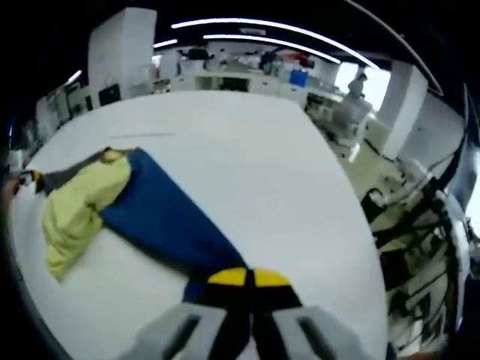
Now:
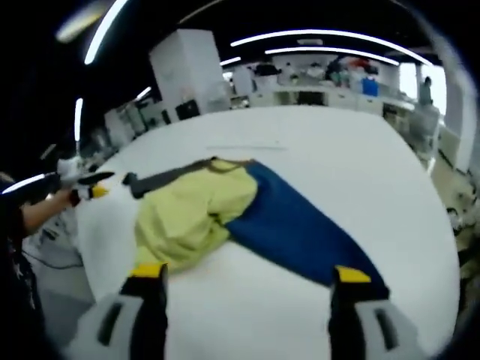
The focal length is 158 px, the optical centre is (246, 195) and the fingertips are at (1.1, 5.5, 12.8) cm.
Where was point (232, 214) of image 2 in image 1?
[103, 203]
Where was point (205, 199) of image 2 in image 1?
[85, 190]
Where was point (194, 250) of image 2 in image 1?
[78, 240]
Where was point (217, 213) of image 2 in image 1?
[93, 203]
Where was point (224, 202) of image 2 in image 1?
[98, 191]
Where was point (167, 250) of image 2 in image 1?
[63, 243]
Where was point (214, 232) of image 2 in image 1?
[93, 222]
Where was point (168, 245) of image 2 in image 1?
[62, 238]
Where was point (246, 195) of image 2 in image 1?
[117, 183]
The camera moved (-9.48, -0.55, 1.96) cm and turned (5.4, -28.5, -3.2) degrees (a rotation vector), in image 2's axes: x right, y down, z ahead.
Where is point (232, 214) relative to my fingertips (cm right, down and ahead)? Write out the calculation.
Match in image 1: (103, 203)
Lens distortion: too large to triangulate
Depth ≈ 24.7 cm
Right of the camera = (x − centre x) × depth ÷ focal length = (232 − 246) × 24.7 ÷ 158 = -2.2 cm
Down from the camera = (y − centre y) × depth ÷ focal length = (214 − 195) × 24.7 ÷ 158 = 3.0 cm
Offset = (right, down, depth) − fingertips = (-2.2, 3.0, 24.7) − (1.1, 5.5, 12.8) = (-3.3, -2.5, 11.9) cm
Would closing now pinch that exact spot? no
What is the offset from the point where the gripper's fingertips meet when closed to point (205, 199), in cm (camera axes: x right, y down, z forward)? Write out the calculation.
Match in image 1: (85, 190)
Lens distortion: too large to triangulate
Depth ≈ 24.5 cm
Right of the camera = (x − centre x) × depth ÷ focal length = (205 − 246) × 24.5 ÷ 158 = -6.4 cm
Down from the camera = (y − centre y) × depth ÷ focal length = (199 − 195) × 24.5 ÷ 158 = 0.6 cm
Offset = (right, down, depth) − fingertips = (-6.4, 0.6, 24.5) − (1.1, 5.5, 12.8) = (-7.5, -4.9, 11.7) cm
Would closing now pinch that exact spot? no
